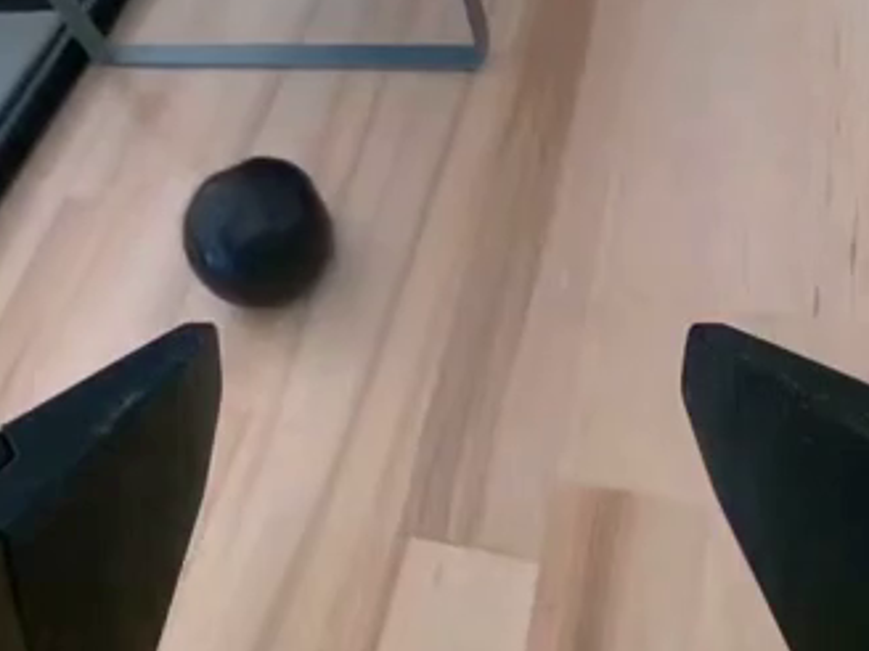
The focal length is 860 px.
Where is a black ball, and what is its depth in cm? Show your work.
Pixel: (258, 223)
Edges: (189, 263), (324, 207)
Apparent size = sqrt((324 - 189)^2 + (263 - 207)^2) = 146 px
Actual size ≈ 5.4 cm
Depth = focal length * actual size / apparent size = 860 * 5.4 / 146 = 31.8 cm
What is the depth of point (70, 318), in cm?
36.8
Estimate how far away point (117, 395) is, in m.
0.082
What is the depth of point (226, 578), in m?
0.279
